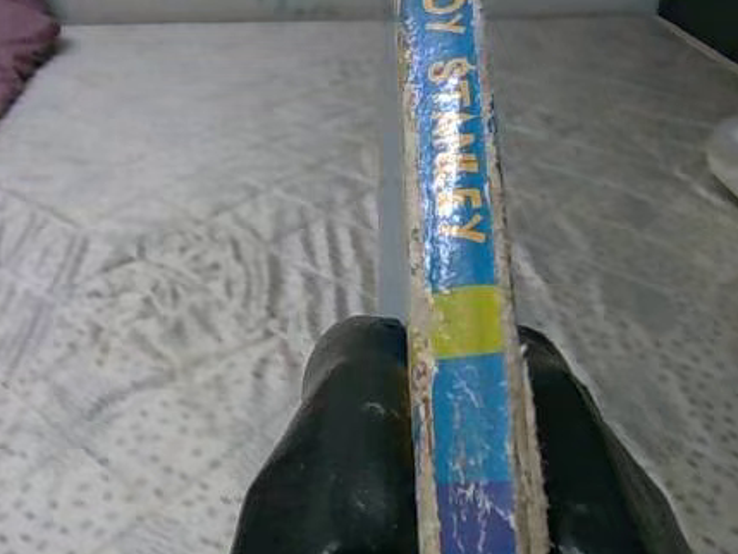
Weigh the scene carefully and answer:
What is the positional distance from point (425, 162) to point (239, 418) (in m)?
0.521

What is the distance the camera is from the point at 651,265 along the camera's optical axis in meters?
0.754

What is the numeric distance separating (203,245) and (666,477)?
519mm

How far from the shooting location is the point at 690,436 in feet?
1.796

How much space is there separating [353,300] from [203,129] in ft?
1.504

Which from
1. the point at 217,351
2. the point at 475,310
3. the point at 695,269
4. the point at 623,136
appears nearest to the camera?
the point at 475,310

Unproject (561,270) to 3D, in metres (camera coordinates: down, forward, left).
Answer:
(-0.006, 0.739, -0.204)

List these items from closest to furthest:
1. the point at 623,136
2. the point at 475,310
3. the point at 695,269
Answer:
the point at 475,310, the point at 695,269, the point at 623,136

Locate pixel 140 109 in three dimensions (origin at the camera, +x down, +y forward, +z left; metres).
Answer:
(-0.254, 1.089, 0.348)

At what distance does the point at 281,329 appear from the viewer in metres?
0.661

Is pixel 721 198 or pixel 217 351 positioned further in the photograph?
pixel 721 198

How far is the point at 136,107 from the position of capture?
1095 mm

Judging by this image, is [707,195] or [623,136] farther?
[623,136]

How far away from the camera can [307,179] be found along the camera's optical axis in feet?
2.960

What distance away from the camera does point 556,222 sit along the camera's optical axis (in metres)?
0.821

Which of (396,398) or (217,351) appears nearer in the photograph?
(396,398)

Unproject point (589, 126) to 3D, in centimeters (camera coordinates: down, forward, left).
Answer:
(-22.5, 105.3, -33.1)

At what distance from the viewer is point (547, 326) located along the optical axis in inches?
26.06

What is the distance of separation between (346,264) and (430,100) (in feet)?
2.203

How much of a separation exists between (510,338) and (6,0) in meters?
1.456

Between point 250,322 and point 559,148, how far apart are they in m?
0.548

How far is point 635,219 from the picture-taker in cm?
83.4

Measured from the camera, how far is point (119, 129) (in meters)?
1.024
